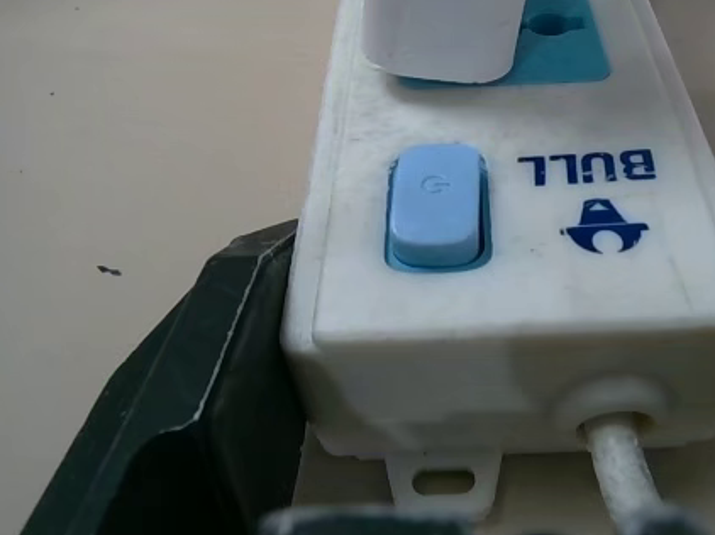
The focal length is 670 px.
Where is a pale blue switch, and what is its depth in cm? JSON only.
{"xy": [436, 202], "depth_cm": 7.9}
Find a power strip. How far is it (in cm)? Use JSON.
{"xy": [609, 292], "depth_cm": 7.3}
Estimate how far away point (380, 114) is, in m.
0.096
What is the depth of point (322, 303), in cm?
7.3
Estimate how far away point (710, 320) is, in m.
0.070
